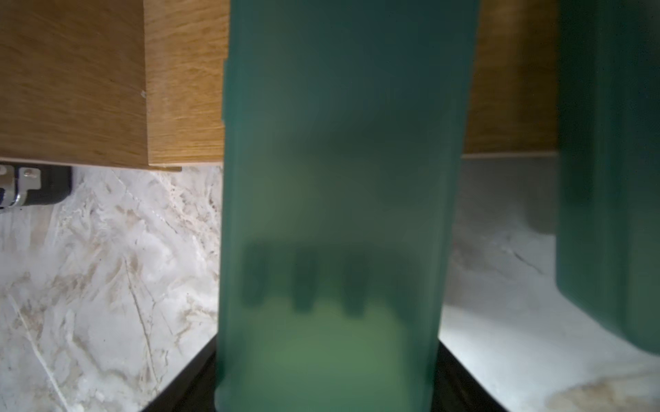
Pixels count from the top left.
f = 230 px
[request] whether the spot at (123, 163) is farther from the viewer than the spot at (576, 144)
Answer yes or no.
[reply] yes
